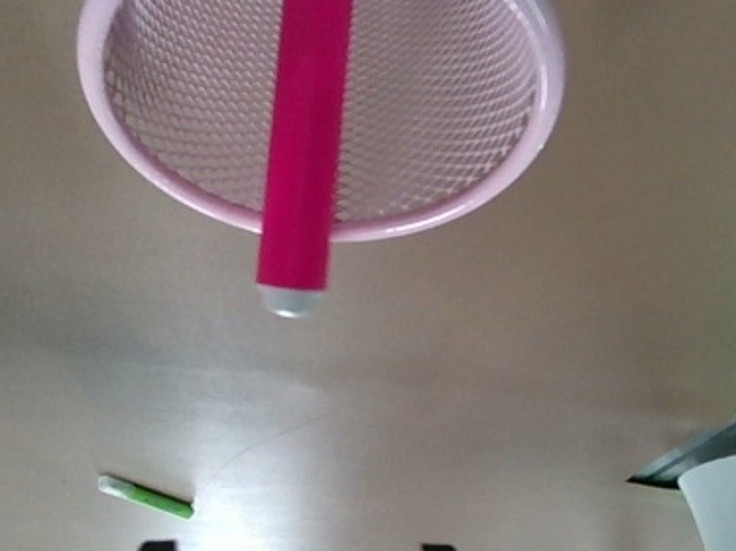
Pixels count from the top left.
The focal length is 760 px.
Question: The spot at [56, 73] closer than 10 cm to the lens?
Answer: no

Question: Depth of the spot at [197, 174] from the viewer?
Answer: 17.3 cm

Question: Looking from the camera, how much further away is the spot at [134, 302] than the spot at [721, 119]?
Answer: 13.2 cm

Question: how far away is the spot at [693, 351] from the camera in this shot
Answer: 45.0 cm

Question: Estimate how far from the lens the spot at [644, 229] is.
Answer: 34.4 cm

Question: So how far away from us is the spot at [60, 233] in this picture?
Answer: 35.8 cm

